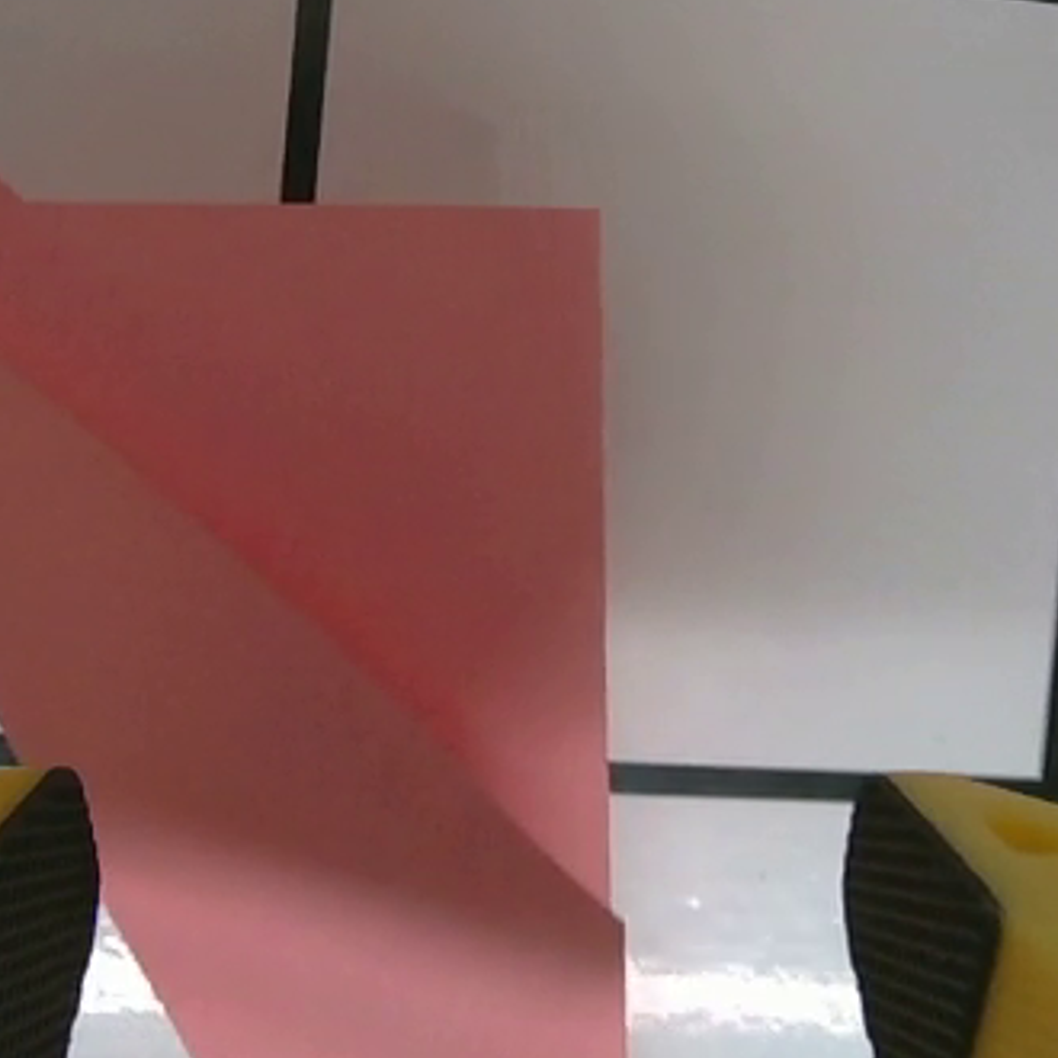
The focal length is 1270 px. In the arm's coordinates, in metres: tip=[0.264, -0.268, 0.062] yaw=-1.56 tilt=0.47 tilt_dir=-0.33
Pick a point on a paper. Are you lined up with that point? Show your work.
Paper: pixel (235, 485)
Going straight down, the gripper lands at: (396, 663)
Error right in the picture ~ -0.018 m
Error up in the picture ~ 0.020 m
Picture right, in the arm's axes = (cos(yaw), sin(yaw)) = (cos(-1.56), sin(-1.56)) = (0.011, -1.000)
Picture up, in the arm's axes = (-sin(yaw), cos(yaw)) = (1.000, 0.011)
Move = error right * picture right + error up * picture up = -0.018 * (0.011, -1.000) + 0.020 * (1.000, 0.011) = (0.020, 0.018) m
New position = tip + move = (0.264, -0.268) + (0.020, 0.018) = (0.284, -0.250) m
Distance to move = sqrt(0.020**2 + 0.018**2) = 0.027 m
Lined up (within 0.02 m)? 0.027 >= 0.02, so no
